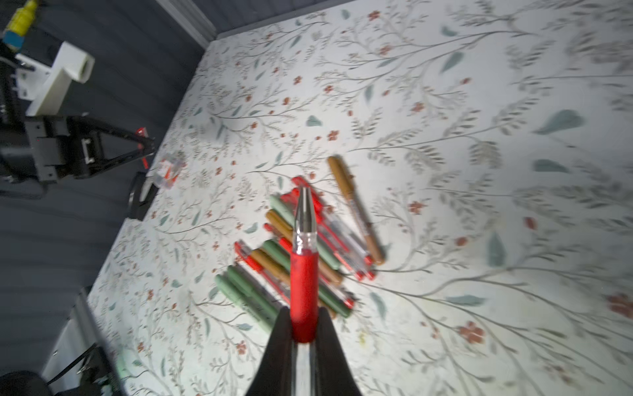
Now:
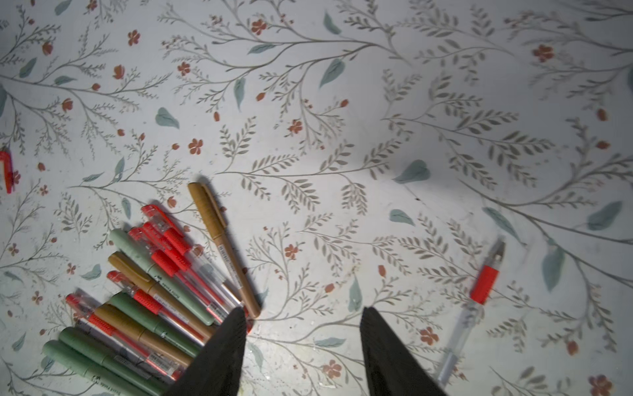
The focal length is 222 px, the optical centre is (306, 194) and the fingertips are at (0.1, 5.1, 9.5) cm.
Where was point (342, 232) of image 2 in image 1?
[472, 187]
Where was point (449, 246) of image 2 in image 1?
[631, 191]
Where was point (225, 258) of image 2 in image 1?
[352, 214]
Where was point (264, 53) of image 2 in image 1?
[389, 65]
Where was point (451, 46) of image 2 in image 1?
[589, 8]
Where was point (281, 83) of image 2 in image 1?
[403, 80]
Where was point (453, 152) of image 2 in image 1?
[616, 95]
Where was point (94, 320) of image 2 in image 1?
[249, 260]
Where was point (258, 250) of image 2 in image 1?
[382, 207]
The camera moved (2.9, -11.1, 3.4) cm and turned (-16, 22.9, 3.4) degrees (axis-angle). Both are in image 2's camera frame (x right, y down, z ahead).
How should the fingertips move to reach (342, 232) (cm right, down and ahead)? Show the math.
Match in image 1: (472, 187)
Lens distortion: small
Without the rotation = (472, 187) rotated by (16, -22.9, -3.4) degrees = (363, 123)
Disparity in y = 123 - 232 = -109 px
Pixels from centre = 123 - 194 = -71 px
Depth = (focal length · move down - pixels from centre · move ahead) / disparity = (222 · (-11.1) - (-71) · 3.4) / (-109) = (-2464.2 - (-241.4)) / (-109) = -2222.8 / (-109) = 20.4 cm
Right of the camera ≈ 3.3 cm
Down from the camera ≈ 3.3 cm
From the fingertips = (right, down, depth) - fingertips = (3.3, 3.3, 20.4) - (0.1, 5.1, 9.5) = (3.2, -1.8, 10.9) cm
Is that point where the fingertips would close? no
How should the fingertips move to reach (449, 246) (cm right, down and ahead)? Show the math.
Match in image 1: (631, 191)
Lens distortion: small
Without the rotation = (631, 191) rotated by (16, -22.9, -3.4) degrees = (454, 127)
Disparity in y = 127 - 246 = -119 px
Pixels from centre = 127 - 194 = -67 px
Depth = (focal length · move down - pixels from centre · move ahead) / disparity = (222 · (-11.1) - (-67) · 3.4) / (-119) = (-2464.2 - (-227.8)) / (-119) = -2236.4 / (-119) = 18.8 cm
Right of the camera ≈ 12.2 cm
Down from the camera ≈ 4.1 cm
From the fingertips = (right, down, depth) - fingertips = (12.2, 4.1, 18.8) - (0.1, 5.1, 9.5) = (12.1, -1.0, 9.3) cm
Is that point where the fingertips would close? no
